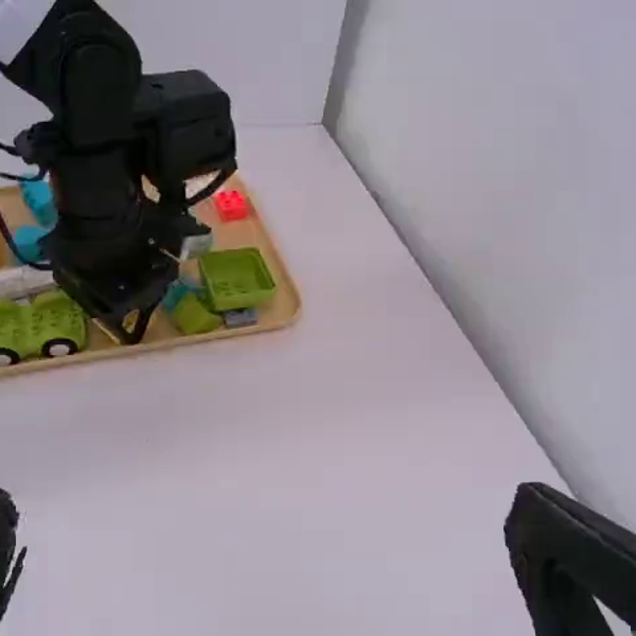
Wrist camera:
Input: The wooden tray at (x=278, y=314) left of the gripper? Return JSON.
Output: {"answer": false}
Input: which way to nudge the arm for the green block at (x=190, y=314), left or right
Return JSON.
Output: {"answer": "left"}
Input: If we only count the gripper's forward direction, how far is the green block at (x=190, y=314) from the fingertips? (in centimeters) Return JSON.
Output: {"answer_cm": 37}
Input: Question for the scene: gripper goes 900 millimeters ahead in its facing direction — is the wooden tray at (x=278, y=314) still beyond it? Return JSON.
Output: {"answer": false}
